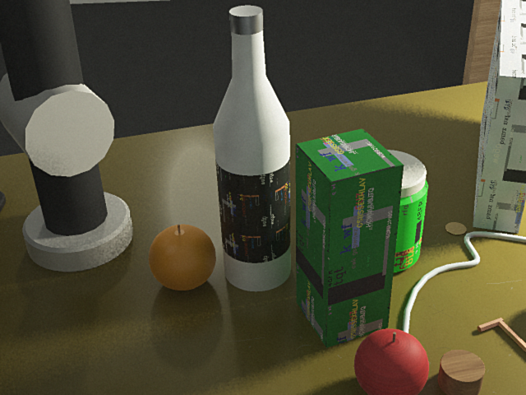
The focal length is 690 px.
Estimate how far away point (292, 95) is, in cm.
279.8
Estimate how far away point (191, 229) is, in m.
0.742
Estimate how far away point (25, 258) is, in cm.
81.4
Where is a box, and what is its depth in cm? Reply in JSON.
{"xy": [346, 234], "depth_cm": 60.9}
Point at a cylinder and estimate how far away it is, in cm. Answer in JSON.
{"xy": [461, 373], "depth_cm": 61.8}
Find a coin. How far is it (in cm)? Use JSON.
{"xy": [455, 229], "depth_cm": 83.3}
